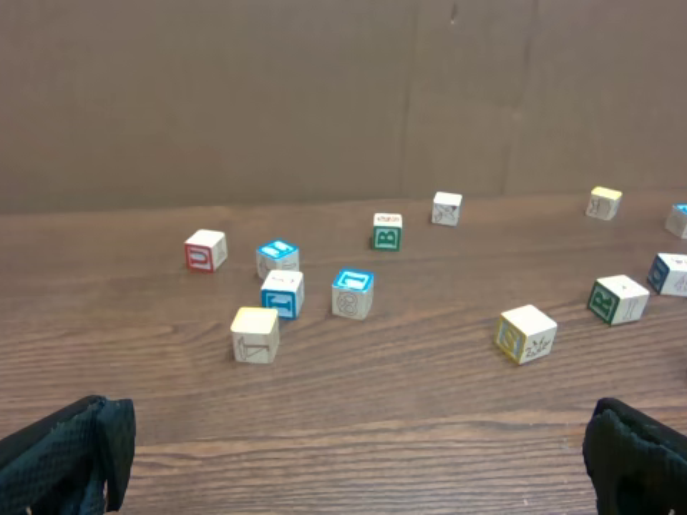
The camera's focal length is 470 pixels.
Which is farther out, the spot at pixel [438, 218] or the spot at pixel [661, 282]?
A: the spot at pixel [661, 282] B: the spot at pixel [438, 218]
B

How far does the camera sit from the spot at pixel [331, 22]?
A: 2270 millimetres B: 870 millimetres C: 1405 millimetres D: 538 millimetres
D

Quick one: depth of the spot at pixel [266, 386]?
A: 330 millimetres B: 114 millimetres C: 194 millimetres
A

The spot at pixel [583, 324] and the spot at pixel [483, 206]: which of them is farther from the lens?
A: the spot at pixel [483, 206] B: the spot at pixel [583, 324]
A

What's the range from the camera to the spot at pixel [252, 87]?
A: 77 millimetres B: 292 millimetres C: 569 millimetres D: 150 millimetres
C

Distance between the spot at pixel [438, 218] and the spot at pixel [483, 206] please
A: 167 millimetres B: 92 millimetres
B

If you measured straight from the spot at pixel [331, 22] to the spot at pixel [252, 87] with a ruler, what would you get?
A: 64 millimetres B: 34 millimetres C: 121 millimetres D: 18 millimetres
C

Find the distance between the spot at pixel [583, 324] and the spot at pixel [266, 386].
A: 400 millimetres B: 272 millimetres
B

